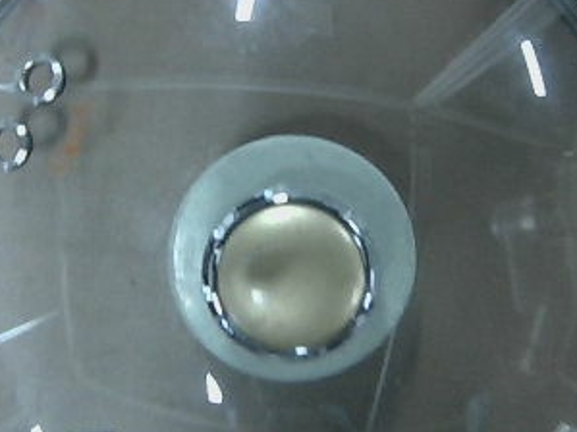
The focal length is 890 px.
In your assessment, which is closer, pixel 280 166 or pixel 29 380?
pixel 280 166

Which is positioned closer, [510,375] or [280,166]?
[280,166]

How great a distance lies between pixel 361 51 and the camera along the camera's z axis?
0.283 metres

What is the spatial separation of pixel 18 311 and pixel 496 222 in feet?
0.514

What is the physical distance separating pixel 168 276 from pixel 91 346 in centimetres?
3.4

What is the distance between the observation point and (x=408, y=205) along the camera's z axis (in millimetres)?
287

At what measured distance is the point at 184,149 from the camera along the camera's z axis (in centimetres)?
28.7

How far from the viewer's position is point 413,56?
11.12 inches

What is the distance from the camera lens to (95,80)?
284 mm

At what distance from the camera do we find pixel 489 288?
11.44 inches

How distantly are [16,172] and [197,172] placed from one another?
5.8 centimetres

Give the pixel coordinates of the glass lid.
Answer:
(274, 51)

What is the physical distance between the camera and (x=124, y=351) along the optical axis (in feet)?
0.973

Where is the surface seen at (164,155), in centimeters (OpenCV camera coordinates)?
(-4.0, -2.0, 28.8)

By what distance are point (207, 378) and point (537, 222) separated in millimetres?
118

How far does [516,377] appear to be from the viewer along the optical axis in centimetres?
29.5

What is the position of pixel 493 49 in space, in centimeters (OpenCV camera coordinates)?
(6.6, -5.3, 28.1)
